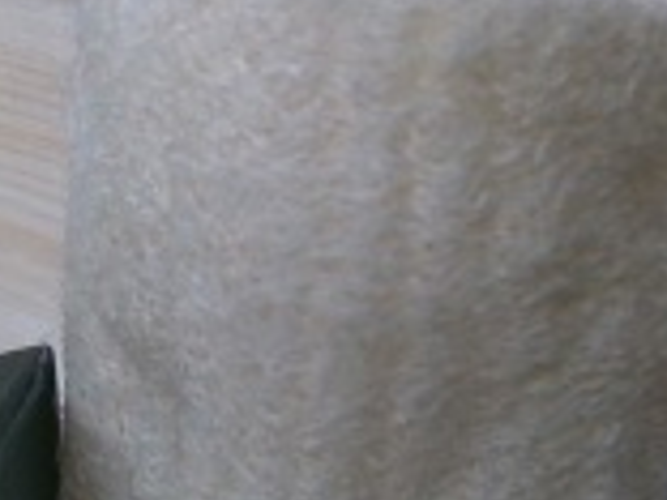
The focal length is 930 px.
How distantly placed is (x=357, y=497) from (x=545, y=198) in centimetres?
2.6

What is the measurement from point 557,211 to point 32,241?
12.0cm

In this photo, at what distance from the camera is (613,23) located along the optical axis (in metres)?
0.068

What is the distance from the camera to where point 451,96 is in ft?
0.216

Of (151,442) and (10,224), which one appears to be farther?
(10,224)

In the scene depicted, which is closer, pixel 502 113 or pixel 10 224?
pixel 502 113

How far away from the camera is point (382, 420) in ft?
0.227

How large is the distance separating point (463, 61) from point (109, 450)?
0.043 metres

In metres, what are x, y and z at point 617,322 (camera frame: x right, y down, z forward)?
(0.022, 0.006, 0.073)

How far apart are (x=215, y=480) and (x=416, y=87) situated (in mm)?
33

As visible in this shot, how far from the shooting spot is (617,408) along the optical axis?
7.4 centimetres

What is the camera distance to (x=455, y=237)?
0.221 ft

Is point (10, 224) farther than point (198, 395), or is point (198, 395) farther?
point (10, 224)

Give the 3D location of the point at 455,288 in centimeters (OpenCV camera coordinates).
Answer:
(0.9, 0.3, 6.8)

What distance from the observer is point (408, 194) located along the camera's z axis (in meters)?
0.067

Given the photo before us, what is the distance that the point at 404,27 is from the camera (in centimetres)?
6.5

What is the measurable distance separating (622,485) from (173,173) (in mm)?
43

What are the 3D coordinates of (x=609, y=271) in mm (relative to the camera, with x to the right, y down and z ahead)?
(21, 2, 72)

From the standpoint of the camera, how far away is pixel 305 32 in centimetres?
6.6

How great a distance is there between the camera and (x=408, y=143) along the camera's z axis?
0.066 m
